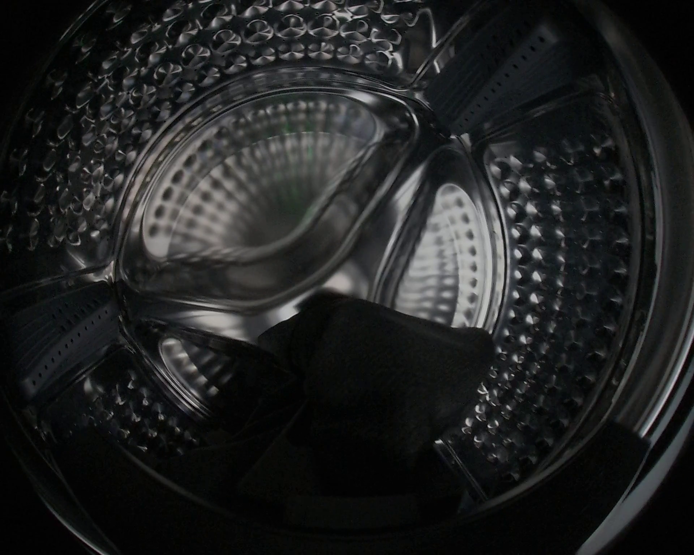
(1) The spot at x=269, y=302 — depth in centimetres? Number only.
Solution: 14.9
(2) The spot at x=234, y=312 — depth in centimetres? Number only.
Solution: 14.9
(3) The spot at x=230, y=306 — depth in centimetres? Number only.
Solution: 14.9
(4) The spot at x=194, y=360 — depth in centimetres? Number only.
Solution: 18.1
